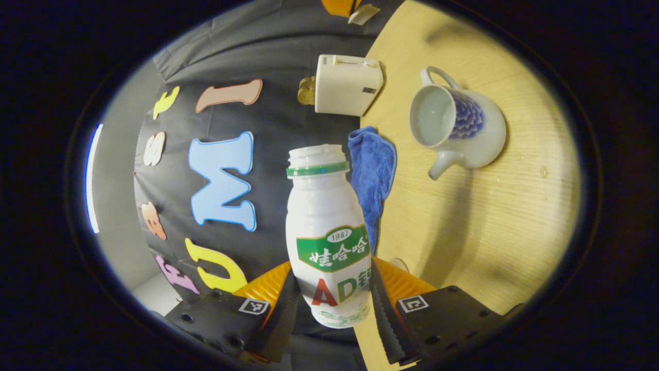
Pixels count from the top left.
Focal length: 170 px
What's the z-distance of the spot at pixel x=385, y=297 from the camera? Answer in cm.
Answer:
7.1 cm
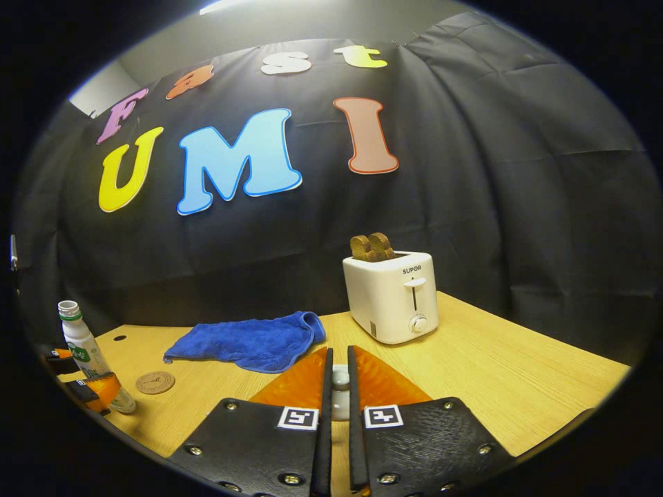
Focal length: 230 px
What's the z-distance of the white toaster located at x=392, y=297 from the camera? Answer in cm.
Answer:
31.9 cm
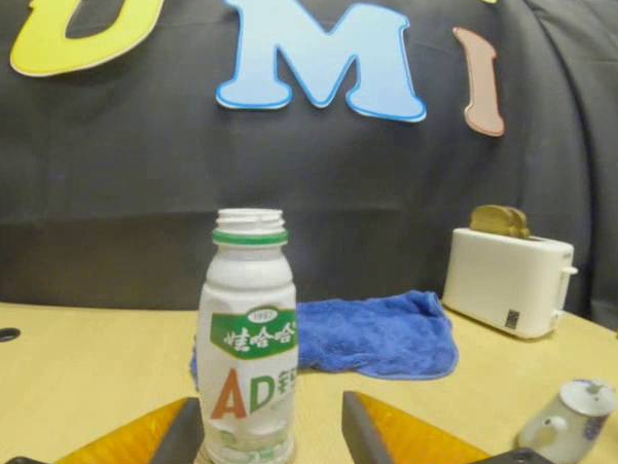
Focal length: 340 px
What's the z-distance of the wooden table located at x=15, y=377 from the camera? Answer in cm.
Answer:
24.1 cm
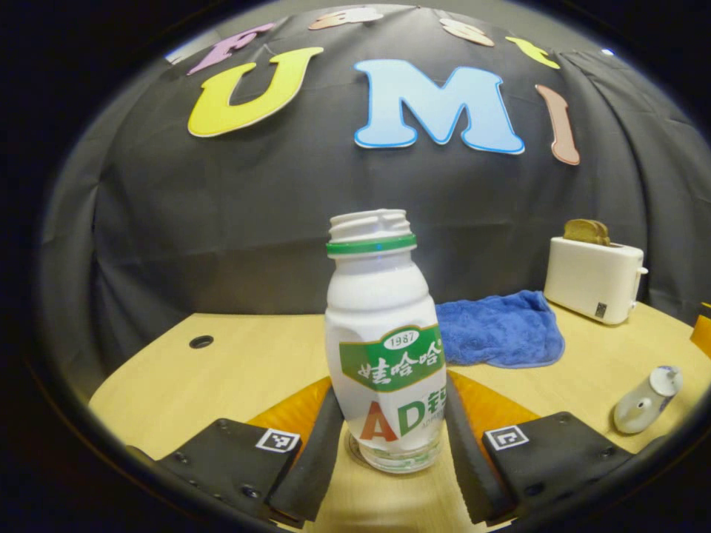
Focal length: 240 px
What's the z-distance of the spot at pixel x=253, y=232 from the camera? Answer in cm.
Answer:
45.3 cm
